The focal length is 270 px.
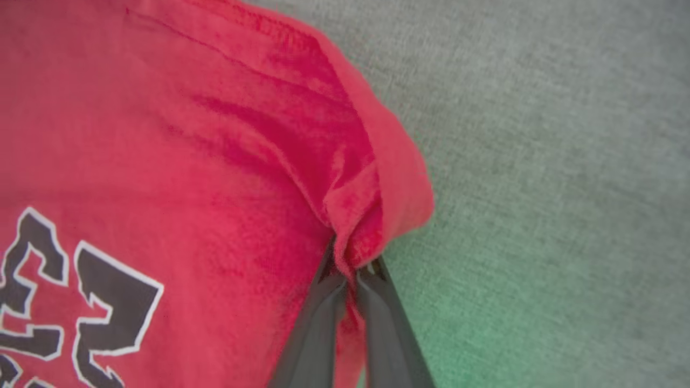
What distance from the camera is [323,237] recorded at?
0.364 ft

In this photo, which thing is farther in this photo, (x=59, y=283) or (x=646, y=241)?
(x=59, y=283)

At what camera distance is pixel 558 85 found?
97mm

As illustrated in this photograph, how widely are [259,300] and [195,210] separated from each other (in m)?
0.05

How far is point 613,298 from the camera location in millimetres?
97

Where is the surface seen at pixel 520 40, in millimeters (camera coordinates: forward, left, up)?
(98, -66, 57)

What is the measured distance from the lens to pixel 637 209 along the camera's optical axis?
9.5cm

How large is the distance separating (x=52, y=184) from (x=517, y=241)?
214mm

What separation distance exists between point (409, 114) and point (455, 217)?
0.143ft

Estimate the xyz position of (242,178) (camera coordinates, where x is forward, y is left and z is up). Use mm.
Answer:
(119, 45, 6)

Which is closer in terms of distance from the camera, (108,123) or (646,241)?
(646,241)

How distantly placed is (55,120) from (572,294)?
24.4 cm

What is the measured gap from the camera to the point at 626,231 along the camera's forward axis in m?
0.10

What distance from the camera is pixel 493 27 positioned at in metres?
0.10

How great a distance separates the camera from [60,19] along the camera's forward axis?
125 mm

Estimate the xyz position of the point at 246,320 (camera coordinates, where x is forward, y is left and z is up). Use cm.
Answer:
(11.7, 4.3, -5.6)

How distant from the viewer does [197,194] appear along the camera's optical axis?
0.399ft

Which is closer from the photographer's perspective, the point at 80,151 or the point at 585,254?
the point at 585,254

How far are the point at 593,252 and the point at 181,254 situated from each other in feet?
0.55

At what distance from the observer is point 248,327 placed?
0.12 metres

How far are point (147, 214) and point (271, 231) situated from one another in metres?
0.06
